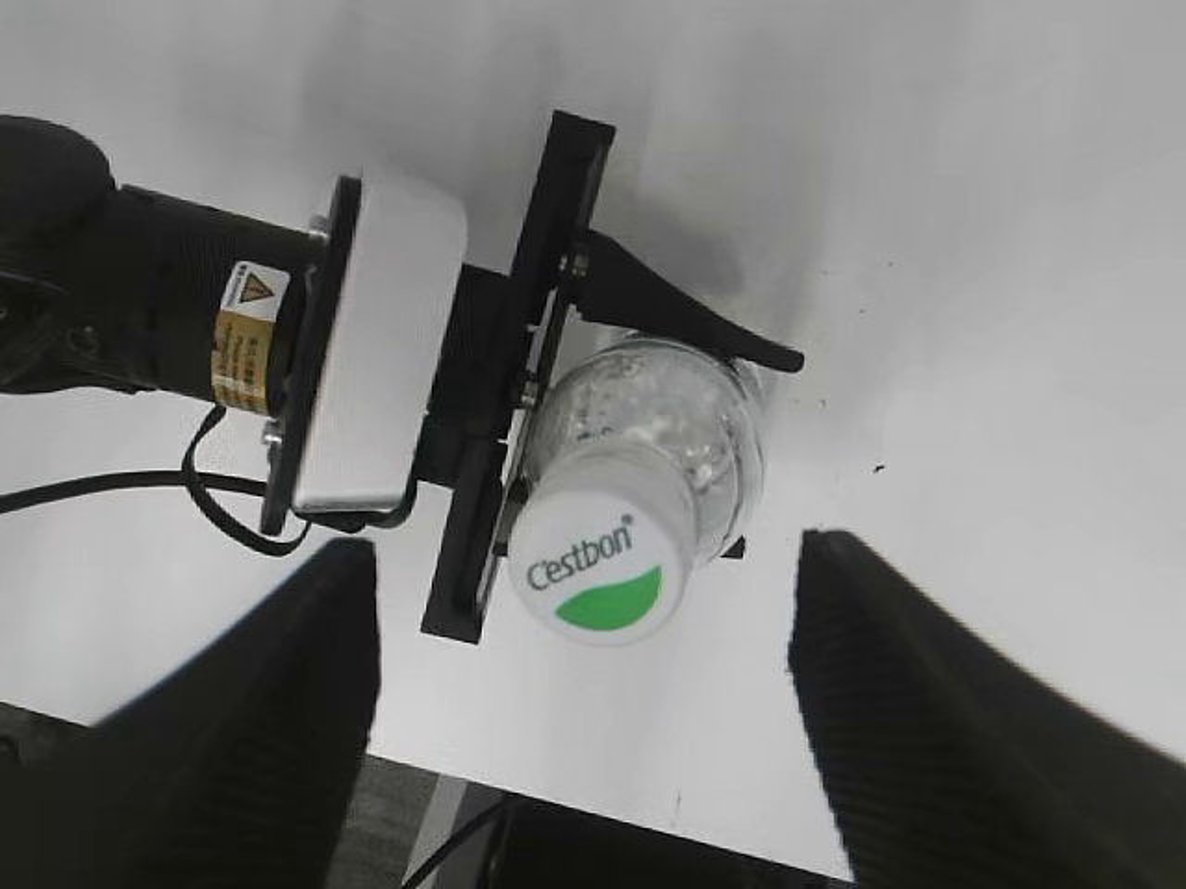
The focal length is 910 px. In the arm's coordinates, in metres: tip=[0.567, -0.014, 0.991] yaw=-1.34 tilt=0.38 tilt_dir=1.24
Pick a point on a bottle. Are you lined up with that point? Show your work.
Bottle: pixel (643, 452)
Spot straight below the gripper: (644, 526)
Error right in the picture ≈ -0.004 m
Error up in the picture ≈ 0.008 m
Picture right, in the arm's axes = (cos(yaw), sin(yaw)) = (cos(-1.34), sin(-1.34)) = (0.229, -0.973)
Picture up, in the arm's axes = (-sin(yaw), cos(yaw)) = (0.973, 0.229)
Move = error right × picture right + error up × picture up = -0.004 × (0.229, -0.973) + 0.008 × (0.973, 0.229) = (0.007, 0.006) m
New position = tip + move = (0.567, -0.014) + (0.007, 0.006) = (0.574, -0.008) m
Distance to move = √(0.007² + 0.006²) = 0.009 m
Lined up (within 0.02 m)? 0.009 < 0.02, so yes
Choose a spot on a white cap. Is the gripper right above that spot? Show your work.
White cap: pixel (603, 538)
Spot straight below the gripper: (644, 526)
Error right in the picture ≈ -0.007 m
Error up in the picture ≈ -0.002 m
Picture right, in the arm's axes = (cos(yaw), sin(yaw)) = (cos(-1.34), sin(-1.34)) = (0.229, -0.973)
Picture up, in the arm's axes = (-sin(yaw), cos(yaw)) = (0.973, 0.229)
Move = error right × picture right + error up × picture up = -0.007 × (0.229, -0.973) + (-0.002) × (0.973, 0.229) = (-0.004, 0.006) m
New position = tip + move = (0.567, -0.014) + (-0.004, 0.006) = (0.563, -0.008) m
Distance to move = √((-0.004)² + 0.006²) = 0.007 m
Lined up (within 0.02 m)? 0.007 < 0.02, so yes
